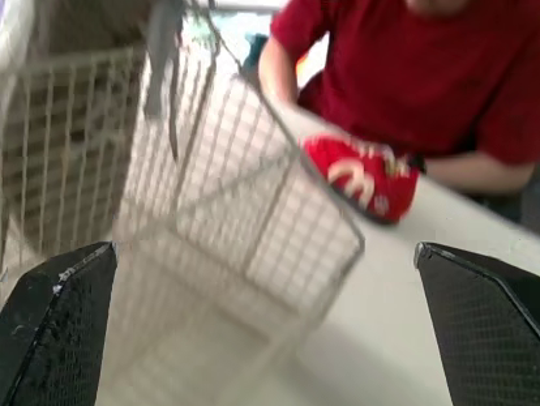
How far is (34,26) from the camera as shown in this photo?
0.23m

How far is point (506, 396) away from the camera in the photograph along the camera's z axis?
7.4 cm

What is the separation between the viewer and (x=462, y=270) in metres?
0.09

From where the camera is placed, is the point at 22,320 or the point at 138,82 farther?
the point at 138,82

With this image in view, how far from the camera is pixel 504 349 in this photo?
0.07 m

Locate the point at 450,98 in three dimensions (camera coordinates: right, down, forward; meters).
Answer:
(0.326, -0.189, 0.972)

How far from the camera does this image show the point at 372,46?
3.246 feet

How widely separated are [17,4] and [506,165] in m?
0.94

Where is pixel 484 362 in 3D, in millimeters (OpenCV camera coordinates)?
(32, 24, 80)

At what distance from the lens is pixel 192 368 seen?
33.2 centimetres

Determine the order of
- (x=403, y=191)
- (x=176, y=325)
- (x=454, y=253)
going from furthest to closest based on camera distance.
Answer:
(x=403, y=191) → (x=176, y=325) → (x=454, y=253)

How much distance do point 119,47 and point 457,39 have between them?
83.1 cm

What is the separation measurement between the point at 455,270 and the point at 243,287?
1.012 feet

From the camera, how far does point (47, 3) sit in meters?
0.23

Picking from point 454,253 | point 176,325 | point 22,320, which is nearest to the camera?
point 22,320

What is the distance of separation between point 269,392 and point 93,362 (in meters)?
0.28

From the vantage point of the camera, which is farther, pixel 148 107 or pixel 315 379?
pixel 315 379

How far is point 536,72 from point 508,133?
0.367ft

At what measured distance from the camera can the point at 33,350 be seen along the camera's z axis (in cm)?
5.9

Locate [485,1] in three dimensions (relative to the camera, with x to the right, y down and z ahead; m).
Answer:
(0.363, -0.340, 0.913)

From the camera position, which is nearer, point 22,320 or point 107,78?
point 22,320

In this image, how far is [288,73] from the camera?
103.7 centimetres

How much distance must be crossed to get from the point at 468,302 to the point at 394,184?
1.631ft
